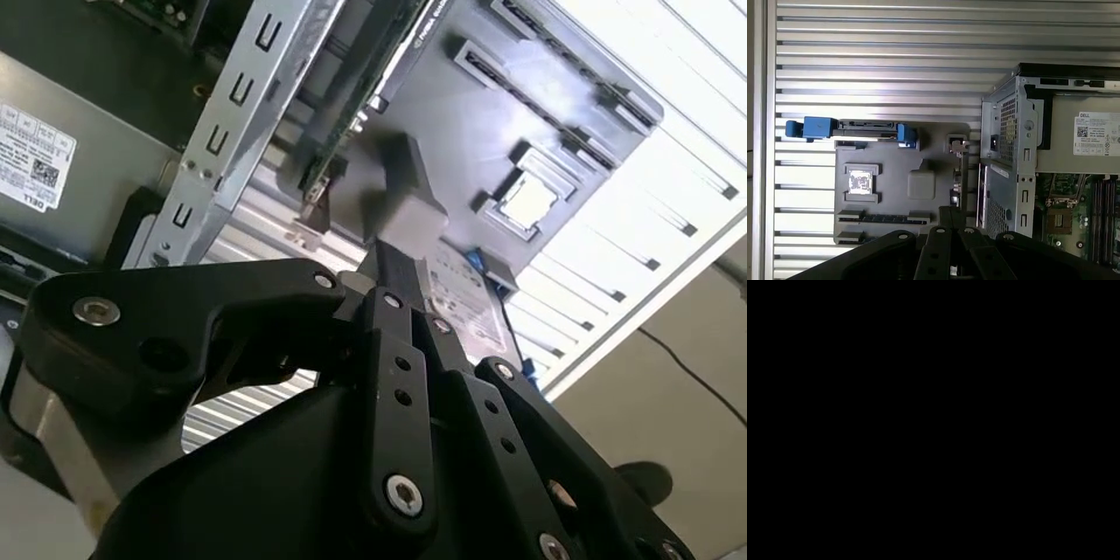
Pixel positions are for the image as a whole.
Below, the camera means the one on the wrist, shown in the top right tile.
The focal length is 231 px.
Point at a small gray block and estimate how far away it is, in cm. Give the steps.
Position in the image: (921, 184)
Endpoints: (921, 170), (921, 199)
Size in the image = 199 - 170 = 29 px
Physical size: about 3.0 cm
Distance from the camera = focal length * physical size / size in the image = 231 * 3.0 / 29 = 23.9 cm
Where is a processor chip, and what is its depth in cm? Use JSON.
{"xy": [860, 181], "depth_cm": 36.0}
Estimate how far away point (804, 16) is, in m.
0.376
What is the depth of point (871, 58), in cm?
37.7
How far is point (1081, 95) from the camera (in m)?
0.222
